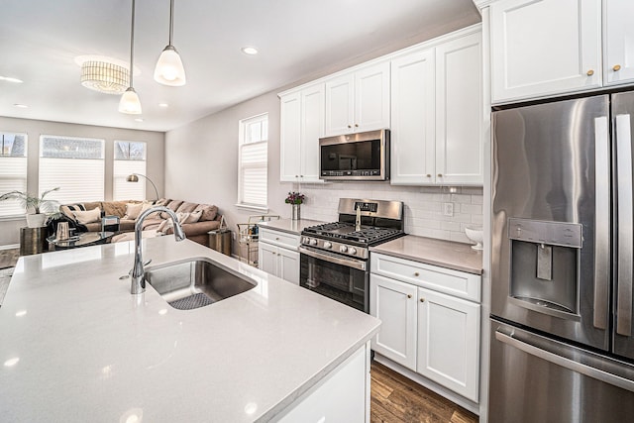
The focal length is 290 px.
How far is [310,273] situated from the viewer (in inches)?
104

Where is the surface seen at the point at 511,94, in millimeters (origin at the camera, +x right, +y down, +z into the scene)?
(1022, -614, 1532)

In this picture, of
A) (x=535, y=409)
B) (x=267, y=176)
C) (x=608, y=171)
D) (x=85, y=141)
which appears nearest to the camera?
(x=608, y=171)

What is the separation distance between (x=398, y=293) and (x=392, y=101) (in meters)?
1.56

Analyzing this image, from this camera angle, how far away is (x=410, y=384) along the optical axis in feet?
6.82

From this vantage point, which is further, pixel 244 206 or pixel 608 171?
pixel 244 206

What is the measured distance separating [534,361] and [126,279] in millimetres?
2023

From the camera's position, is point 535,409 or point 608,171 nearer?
point 608,171

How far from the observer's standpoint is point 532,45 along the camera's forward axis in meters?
1.47

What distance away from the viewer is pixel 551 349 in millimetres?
1357

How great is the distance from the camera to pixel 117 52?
121 inches

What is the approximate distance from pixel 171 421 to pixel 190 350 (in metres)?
0.26

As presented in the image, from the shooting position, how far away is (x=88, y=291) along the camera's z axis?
1.28 meters

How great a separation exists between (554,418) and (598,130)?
51.7 inches

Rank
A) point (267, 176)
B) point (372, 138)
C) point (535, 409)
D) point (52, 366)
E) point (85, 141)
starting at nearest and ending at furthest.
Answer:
point (52, 366)
point (535, 409)
point (372, 138)
point (267, 176)
point (85, 141)

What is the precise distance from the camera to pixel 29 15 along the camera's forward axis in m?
2.36

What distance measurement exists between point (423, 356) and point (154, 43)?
3576mm

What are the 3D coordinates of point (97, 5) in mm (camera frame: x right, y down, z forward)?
(-1680, -1577, 2234)

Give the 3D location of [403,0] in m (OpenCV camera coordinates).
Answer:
(0.63, -1.53, 2.12)

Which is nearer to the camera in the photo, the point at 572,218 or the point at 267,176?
the point at 572,218

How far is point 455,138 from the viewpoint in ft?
6.98

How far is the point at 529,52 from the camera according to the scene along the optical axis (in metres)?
1.48

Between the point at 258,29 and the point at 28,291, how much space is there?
2432mm
